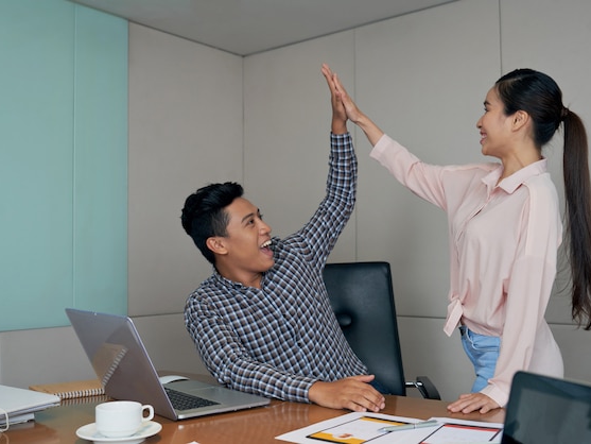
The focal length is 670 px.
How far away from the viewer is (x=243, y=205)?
8.65 feet

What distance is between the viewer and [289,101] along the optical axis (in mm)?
4244

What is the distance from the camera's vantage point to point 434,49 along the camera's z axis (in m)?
3.56

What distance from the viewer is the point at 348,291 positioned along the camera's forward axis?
2804 mm

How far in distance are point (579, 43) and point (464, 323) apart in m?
1.55

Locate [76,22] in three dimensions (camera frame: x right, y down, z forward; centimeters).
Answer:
(-113, -103, 347)

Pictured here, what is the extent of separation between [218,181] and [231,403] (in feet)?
8.45

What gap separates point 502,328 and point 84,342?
1.31 m

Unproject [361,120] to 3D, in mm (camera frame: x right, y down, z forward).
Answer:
(265, -408, 2675)

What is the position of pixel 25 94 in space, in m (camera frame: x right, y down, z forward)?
(-1.30, -0.62, 3.25)

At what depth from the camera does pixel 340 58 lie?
398 cm

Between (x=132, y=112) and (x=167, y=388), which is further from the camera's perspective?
(x=132, y=112)

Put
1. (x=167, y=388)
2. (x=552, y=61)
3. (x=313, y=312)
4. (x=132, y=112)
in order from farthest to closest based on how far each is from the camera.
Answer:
(x=132, y=112) > (x=552, y=61) > (x=313, y=312) > (x=167, y=388)

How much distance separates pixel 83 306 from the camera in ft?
11.4

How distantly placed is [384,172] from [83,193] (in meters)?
1.64

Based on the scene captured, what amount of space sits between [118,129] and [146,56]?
49cm

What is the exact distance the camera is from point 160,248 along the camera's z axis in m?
3.89

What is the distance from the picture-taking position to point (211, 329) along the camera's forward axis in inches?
85.0

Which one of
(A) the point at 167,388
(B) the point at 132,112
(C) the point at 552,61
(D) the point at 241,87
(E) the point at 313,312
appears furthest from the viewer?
(D) the point at 241,87

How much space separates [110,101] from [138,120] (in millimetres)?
210

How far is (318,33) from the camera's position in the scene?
4.02 m

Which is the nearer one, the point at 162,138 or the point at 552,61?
the point at 552,61
